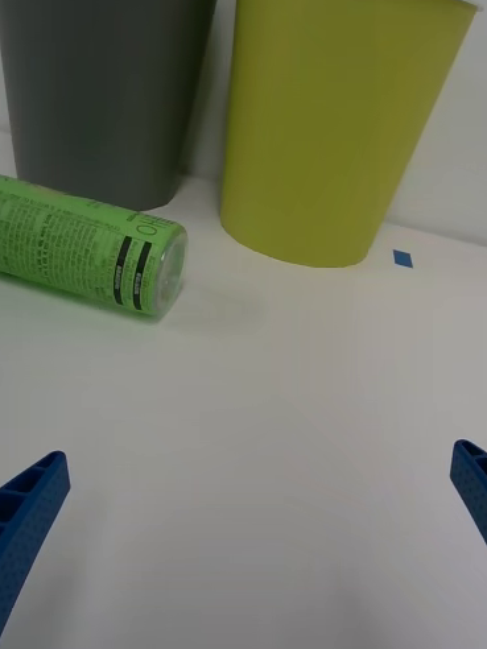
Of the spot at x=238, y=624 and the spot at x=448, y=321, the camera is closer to the spot at x=238, y=624.
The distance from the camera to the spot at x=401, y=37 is 14 inches.
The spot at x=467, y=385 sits 14 inches from the camera.
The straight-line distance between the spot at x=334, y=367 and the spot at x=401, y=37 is 9 inches.
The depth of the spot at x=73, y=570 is 8 inches.
